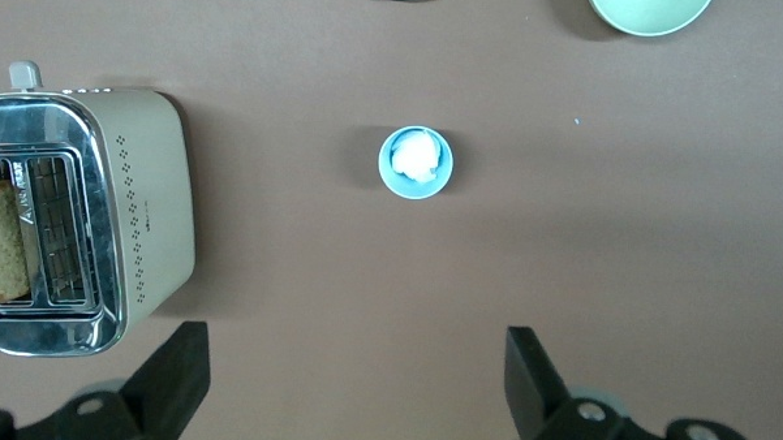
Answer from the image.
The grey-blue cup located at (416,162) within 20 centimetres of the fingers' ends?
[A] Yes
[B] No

B

